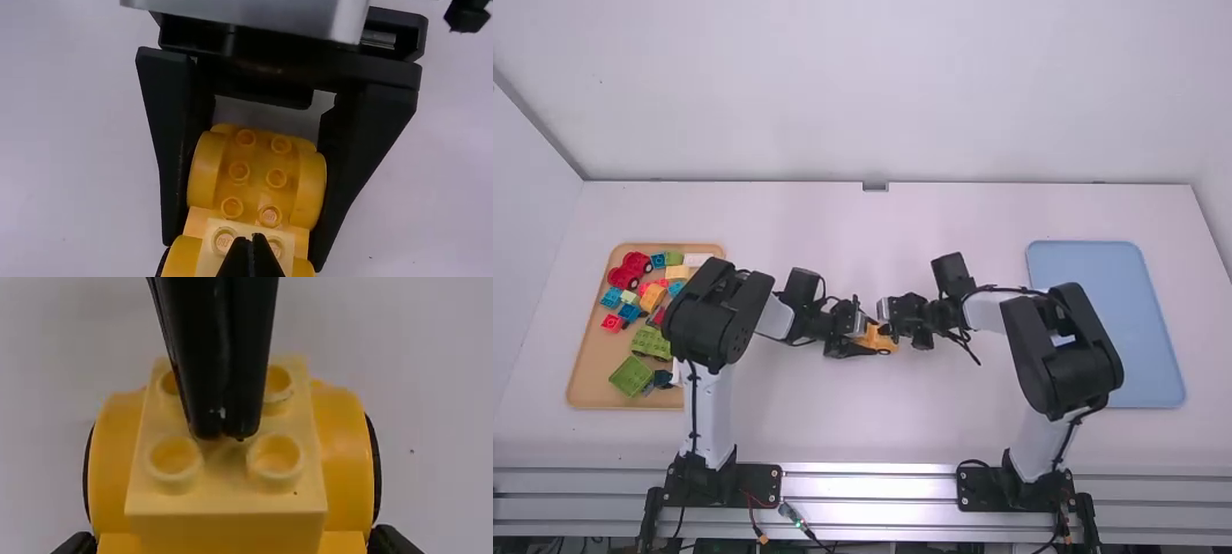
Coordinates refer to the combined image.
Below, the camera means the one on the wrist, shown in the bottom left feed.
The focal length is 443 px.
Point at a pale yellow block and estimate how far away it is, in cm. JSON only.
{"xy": [226, 516], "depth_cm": 7.2}
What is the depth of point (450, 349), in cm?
14.4
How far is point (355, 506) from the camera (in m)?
0.085
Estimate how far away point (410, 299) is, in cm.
16.2
